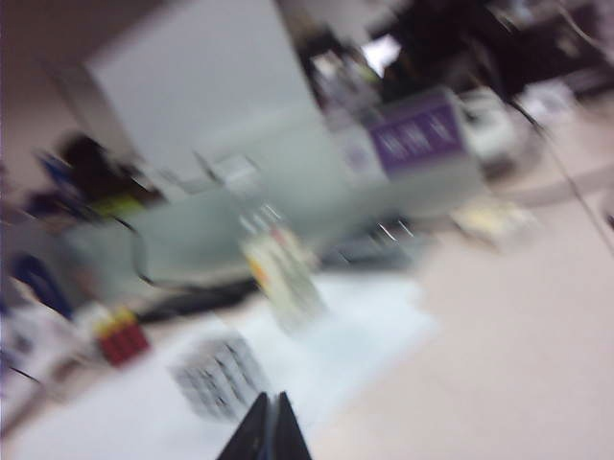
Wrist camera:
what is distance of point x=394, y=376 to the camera Roughly 15.5 inches.
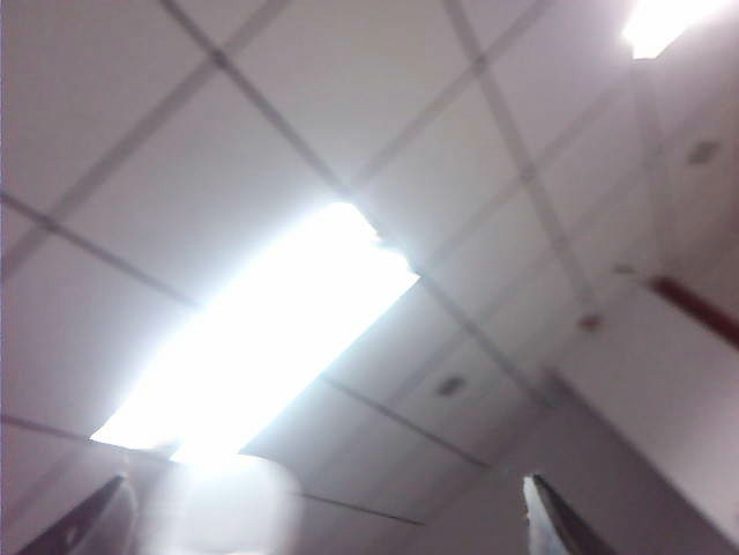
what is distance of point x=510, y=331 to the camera Roughly 109.8 inches.
